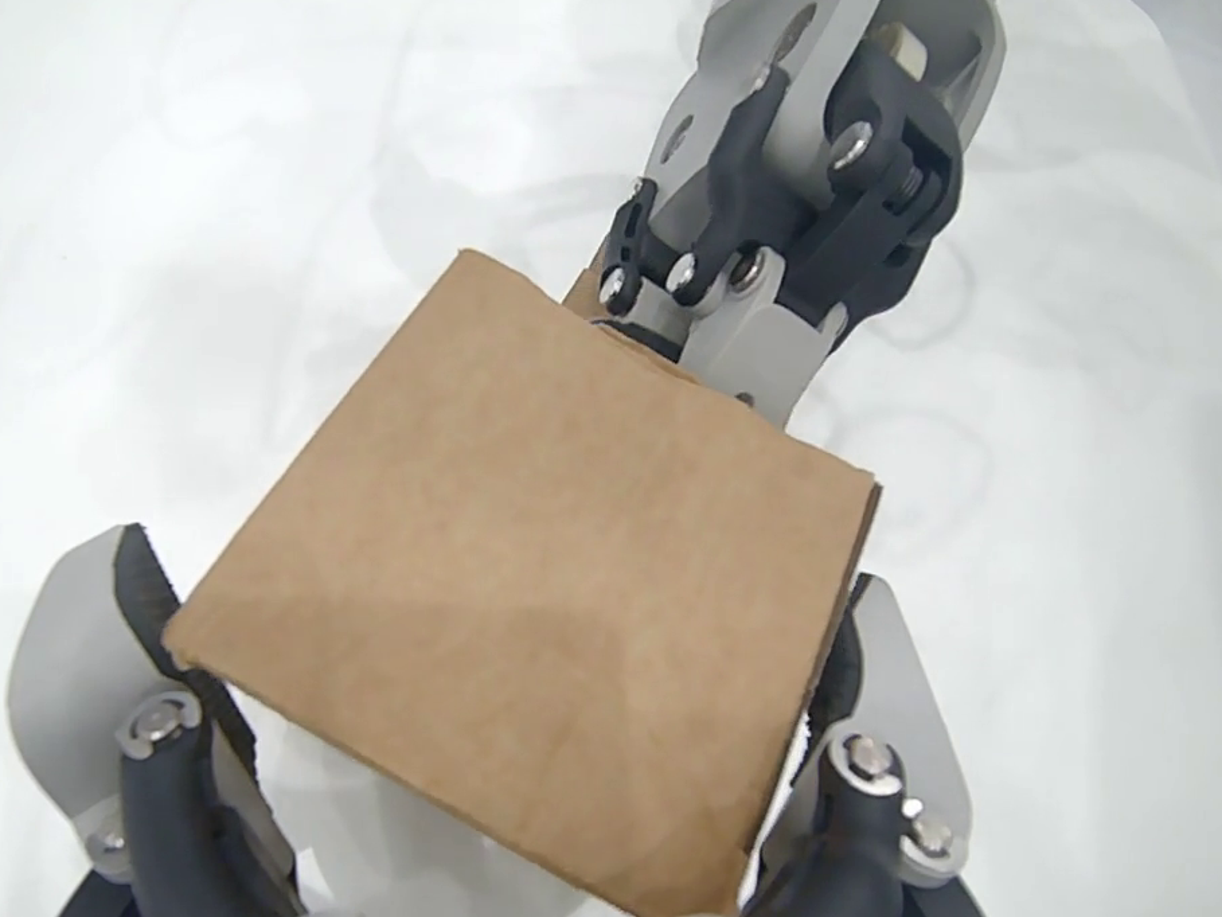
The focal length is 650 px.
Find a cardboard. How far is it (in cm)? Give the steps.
Position in the image: (541, 577)
Edge pixels: (308, 445), (797, 721)
Apparent size = √((797 − 308)² + (721 − 445)²) = 562 px
True size ≈ 7.9 cm
Distance = focal length × true size ÷ apparent size = 650 × 7.9 ÷ 562 = 9.1 cm
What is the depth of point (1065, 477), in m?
0.217
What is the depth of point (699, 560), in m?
0.090
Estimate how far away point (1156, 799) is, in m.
0.180
